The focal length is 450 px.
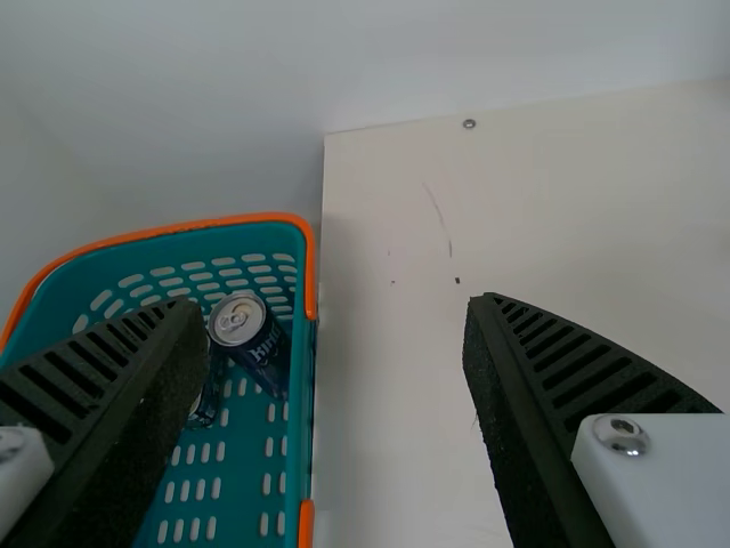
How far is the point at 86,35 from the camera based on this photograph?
43.7 cm

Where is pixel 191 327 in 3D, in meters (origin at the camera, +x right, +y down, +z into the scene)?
(-0.043, 0.015, 0.110)

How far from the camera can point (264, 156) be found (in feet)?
1.86

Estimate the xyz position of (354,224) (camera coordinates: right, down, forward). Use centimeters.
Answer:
(-1.1, -4.4, 45.6)

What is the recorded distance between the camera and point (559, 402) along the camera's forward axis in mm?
82

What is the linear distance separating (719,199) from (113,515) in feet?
1.64

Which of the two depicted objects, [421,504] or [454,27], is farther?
[454,27]

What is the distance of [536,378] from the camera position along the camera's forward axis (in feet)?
0.28

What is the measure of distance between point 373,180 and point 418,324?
17.9 cm

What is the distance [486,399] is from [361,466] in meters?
0.26

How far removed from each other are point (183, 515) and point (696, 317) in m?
0.52

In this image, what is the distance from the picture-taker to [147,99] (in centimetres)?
49.5

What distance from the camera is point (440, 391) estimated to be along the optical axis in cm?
35.0

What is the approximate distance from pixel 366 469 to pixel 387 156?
1.063ft

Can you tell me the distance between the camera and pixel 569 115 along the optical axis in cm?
48.7

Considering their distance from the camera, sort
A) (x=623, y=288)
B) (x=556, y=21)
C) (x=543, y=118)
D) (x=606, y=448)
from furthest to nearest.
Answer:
(x=543, y=118), (x=556, y=21), (x=623, y=288), (x=606, y=448)

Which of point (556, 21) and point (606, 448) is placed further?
point (556, 21)

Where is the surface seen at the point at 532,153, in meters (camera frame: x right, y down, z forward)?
(0.176, -0.120, 0.467)

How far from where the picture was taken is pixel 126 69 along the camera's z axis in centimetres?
46.6

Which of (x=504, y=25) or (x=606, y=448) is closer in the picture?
(x=606, y=448)

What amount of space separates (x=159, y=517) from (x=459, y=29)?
59.0 cm

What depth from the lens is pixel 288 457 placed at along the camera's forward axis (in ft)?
0.92

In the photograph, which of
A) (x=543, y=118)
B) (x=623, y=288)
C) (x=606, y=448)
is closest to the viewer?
(x=606, y=448)
